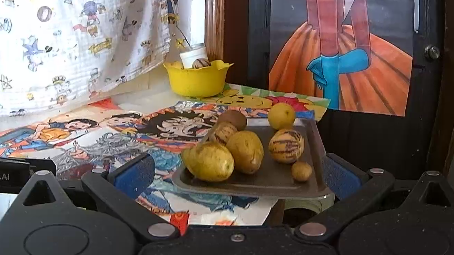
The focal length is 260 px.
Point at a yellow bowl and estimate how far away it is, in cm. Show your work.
Pixel: (205, 82)
Opposite edges: (169, 81), (225, 78)
Apparent size = sqrt((225 - 169)**2 + (81 - 78)**2) = 56 px
Actual size ~ 16.7 cm
Distance from the camera = focal length * actual size / apparent size = 260 * 16.7 / 56 = 77.5 cm
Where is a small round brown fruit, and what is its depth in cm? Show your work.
Pixel: (230, 114)
Opposite edges: (221, 113), (246, 124)
Apparent size = sqrt((246 - 221)**2 + (124 - 113)**2) = 27 px
Actual size ~ 5.1 cm
Distance from the camera = focal length * actual size / apparent size = 260 * 5.1 / 27 = 49.1 cm
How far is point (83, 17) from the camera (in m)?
0.495
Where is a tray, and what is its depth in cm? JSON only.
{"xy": [274, 181], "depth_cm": 32.1}
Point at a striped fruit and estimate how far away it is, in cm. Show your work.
Pixel: (285, 145)
Opposite edges: (268, 146), (304, 146)
Apparent size = 304 - 268 = 36 px
Actual size ~ 5.2 cm
Distance from the camera = focal length * actual size / apparent size = 260 * 5.2 / 36 = 37.6 cm
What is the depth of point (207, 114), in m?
0.618
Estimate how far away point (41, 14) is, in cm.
39.8
